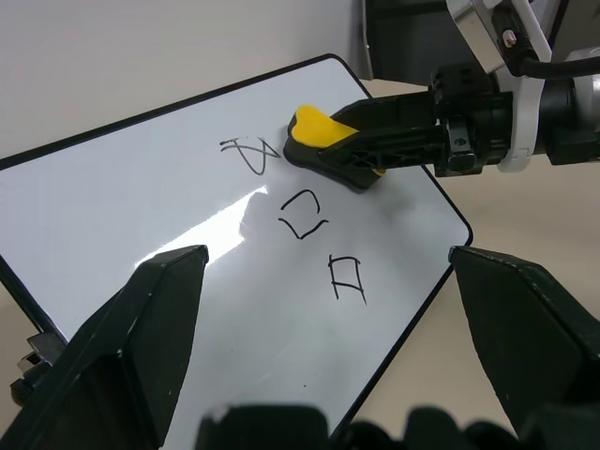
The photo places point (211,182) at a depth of 21.6 cm.
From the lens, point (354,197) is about 26.8 cm away.
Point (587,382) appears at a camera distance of 6.1 cm.
